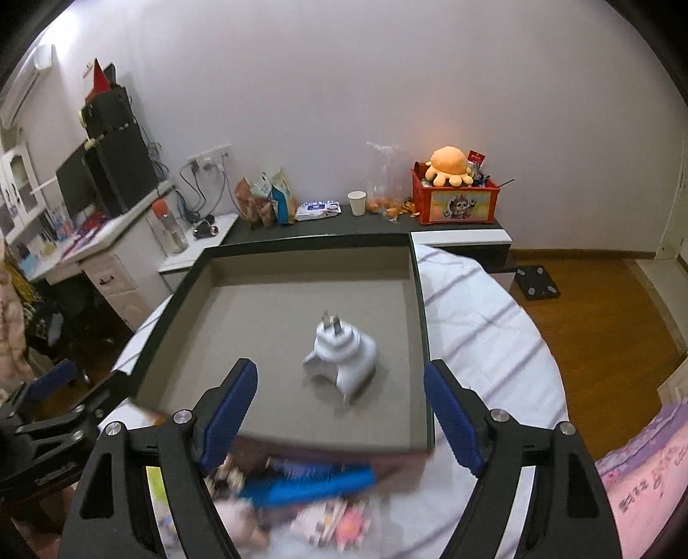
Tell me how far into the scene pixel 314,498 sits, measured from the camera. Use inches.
5.6 inches.
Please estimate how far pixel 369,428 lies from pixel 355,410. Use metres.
0.021 metres.
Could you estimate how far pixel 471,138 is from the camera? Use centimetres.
89.6 centimetres.
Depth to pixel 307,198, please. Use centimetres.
116.6 centimetres.
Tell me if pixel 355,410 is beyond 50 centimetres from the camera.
No.
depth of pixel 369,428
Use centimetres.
20.2 centimetres.
